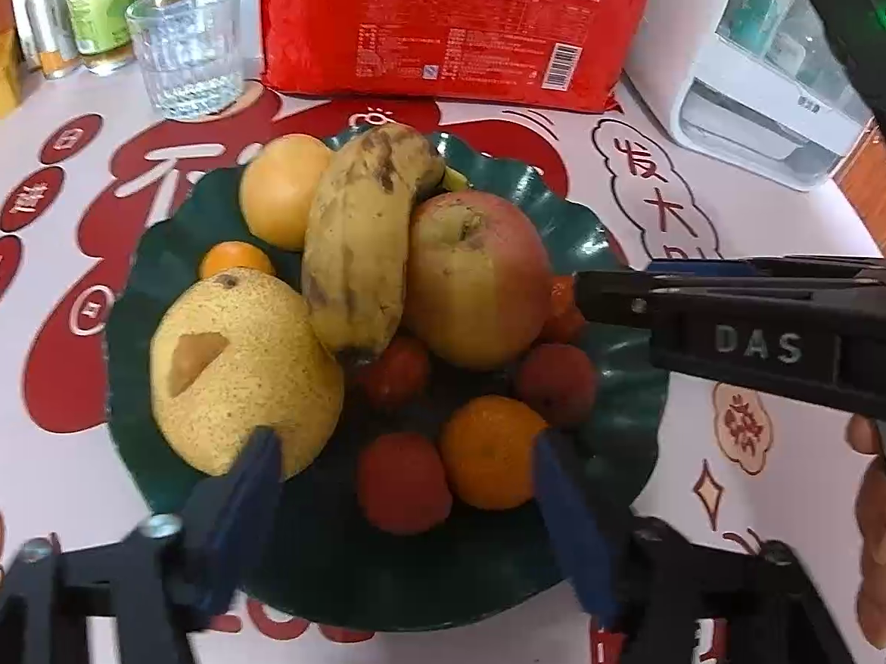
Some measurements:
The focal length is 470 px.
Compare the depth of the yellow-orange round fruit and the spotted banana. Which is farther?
the yellow-orange round fruit
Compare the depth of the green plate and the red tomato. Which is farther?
the green plate
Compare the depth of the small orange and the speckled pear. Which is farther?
the small orange
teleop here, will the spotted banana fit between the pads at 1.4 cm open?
no
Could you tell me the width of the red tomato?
2.9 cm
